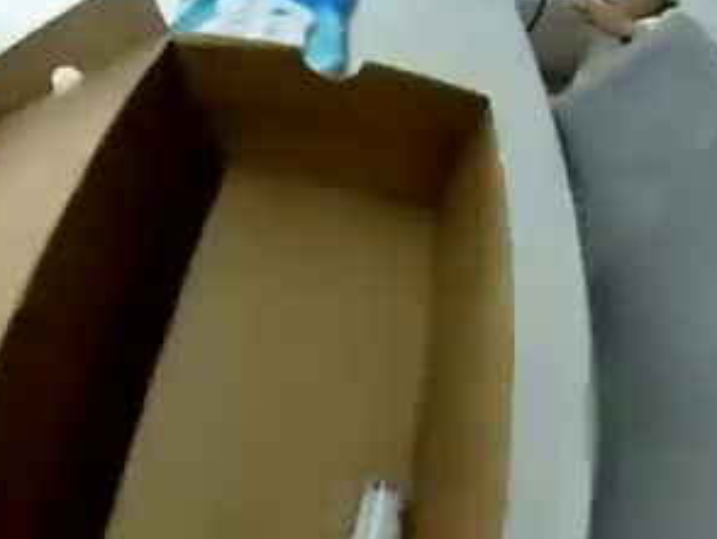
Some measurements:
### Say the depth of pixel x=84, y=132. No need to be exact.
0.18 metres

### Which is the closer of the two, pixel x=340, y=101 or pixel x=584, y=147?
Pixel x=340, y=101

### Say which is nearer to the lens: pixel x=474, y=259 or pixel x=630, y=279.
Pixel x=474, y=259

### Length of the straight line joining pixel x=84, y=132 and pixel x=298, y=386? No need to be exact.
0.15 metres

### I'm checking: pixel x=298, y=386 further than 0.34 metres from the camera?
No

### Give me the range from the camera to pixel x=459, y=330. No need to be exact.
0.21 metres

